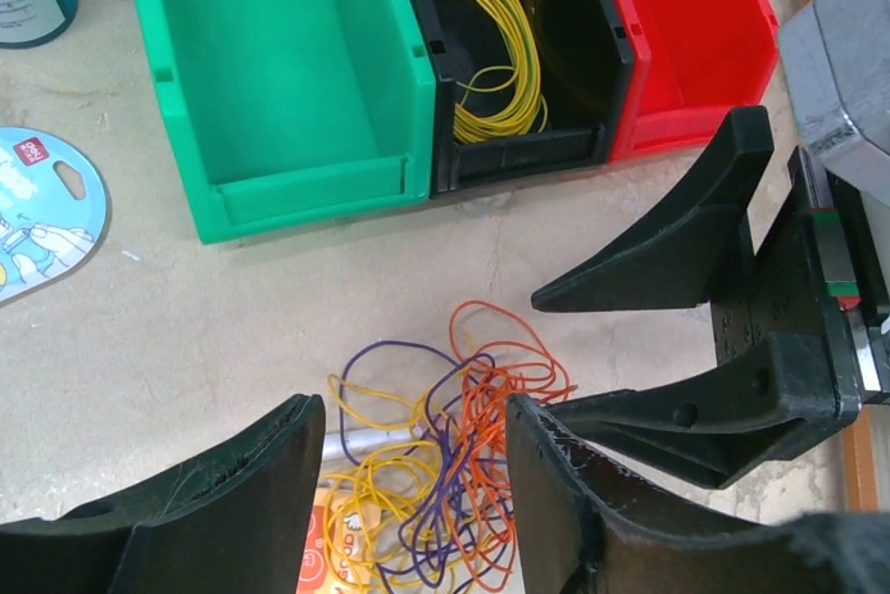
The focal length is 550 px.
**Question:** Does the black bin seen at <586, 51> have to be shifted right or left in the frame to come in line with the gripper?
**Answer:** left

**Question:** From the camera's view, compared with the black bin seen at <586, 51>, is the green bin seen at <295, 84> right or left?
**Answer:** left

